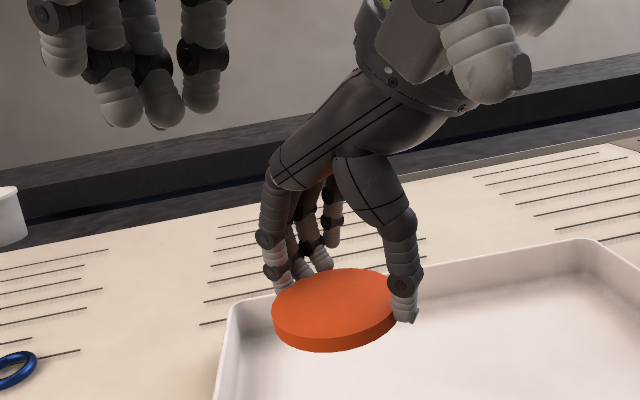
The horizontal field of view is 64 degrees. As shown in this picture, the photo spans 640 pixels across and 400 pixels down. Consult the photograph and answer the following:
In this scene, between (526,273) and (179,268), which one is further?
(179,268)

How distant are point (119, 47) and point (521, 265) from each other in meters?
0.514

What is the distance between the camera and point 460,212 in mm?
808

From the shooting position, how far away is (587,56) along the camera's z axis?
2511 millimetres

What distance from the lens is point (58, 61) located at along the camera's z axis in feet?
0.424

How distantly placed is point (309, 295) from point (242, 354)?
0.285 metres

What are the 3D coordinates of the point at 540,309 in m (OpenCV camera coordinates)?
(0.225, 0.112, 0.521)

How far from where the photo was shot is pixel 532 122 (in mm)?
1463

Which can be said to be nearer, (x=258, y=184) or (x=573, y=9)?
(x=258, y=184)

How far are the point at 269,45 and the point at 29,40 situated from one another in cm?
102.4

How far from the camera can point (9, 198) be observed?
1.116m

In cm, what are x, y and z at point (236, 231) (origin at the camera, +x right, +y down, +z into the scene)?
(-14.6, 5.5, 89.3)

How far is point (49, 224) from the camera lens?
122.3 cm

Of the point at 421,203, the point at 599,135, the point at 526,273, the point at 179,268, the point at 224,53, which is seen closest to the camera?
the point at 224,53

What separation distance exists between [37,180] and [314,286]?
1.356m

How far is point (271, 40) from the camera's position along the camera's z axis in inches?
90.83

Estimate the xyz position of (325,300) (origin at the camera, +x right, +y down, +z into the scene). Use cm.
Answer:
(0.3, 5.3, 26.9)

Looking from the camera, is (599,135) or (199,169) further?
(199,169)

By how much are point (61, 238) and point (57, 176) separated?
370mm

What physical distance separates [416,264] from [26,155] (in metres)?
2.517

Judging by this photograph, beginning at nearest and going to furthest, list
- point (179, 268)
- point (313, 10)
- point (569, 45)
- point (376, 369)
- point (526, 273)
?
point (376, 369) < point (526, 273) < point (179, 268) < point (313, 10) < point (569, 45)

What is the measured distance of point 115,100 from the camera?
0.472 feet

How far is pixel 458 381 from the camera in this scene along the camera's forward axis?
1.449ft
